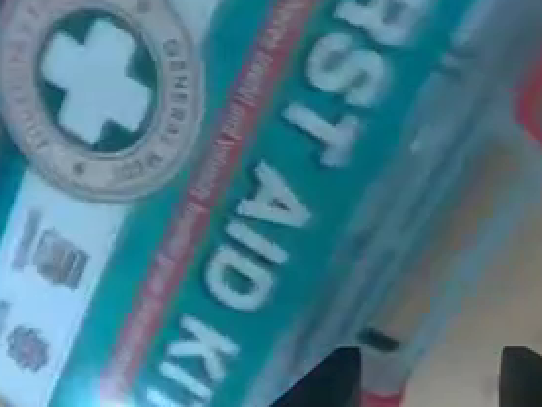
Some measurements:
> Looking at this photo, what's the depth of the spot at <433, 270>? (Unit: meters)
~0.099 meters.
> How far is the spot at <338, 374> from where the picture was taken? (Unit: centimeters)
~9.0 centimeters.
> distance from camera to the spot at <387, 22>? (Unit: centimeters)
~8.5 centimeters.
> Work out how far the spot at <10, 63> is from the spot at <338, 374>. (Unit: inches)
~2.7 inches.
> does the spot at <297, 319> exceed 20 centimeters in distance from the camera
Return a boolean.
False
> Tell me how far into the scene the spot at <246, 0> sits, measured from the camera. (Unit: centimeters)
~9.2 centimeters.
